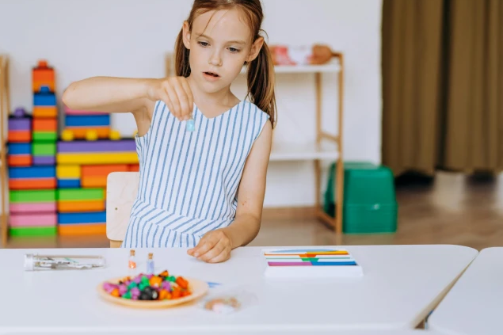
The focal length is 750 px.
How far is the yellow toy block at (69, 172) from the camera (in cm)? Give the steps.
Opposite edges: (55, 171), (80, 171)
Real span ≈ 11.7 cm
Apparent span = 80 − 55 = 25 px
Depth = focal length × real span / apparent span = 750 × 11.7 / 25 = 351.0 cm
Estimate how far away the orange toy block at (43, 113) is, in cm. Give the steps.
Opposite edges: (32, 112), (57, 111)
Real span ≈ 11.7 cm
Apparent span = √((57 − 32)² + (112 − 111)²) = 25 px
Depth = focal length × real span / apparent span = 750 × 11.7 / 25 = 351.0 cm
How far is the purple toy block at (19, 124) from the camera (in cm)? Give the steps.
Opposite edges: (7, 123), (31, 123)
Real span ≈ 10.9 cm
Apparent span = 31 − 7 = 24 px
Depth = focal length × real span / apparent span = 750 × 10.9 / 24 = 340.6 cm
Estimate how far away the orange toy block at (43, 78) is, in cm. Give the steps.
Opposite edges: (39, 60), (38, 91)
Real span ≈ 14.4 cm
Apparent span = √((39 − 38)² + (91 − 60)²) = 31 px
Depth = focal length × real span / apparent span = 750 × 14.4 / 31 = 348.4 cm
